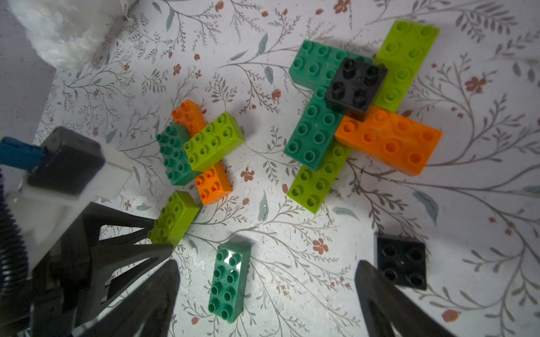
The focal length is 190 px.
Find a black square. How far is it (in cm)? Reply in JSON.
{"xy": [351, 91], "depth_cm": 13.7}
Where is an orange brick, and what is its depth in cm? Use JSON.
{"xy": [391, 138], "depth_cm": 13.8}
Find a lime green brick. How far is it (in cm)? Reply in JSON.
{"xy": [220, 138], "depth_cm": 20.6}
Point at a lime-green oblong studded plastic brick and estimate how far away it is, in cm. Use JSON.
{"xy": [312, 184], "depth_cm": 17.5}
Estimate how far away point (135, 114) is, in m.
0.315
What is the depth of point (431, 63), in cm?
16.7
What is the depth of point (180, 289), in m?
0.241
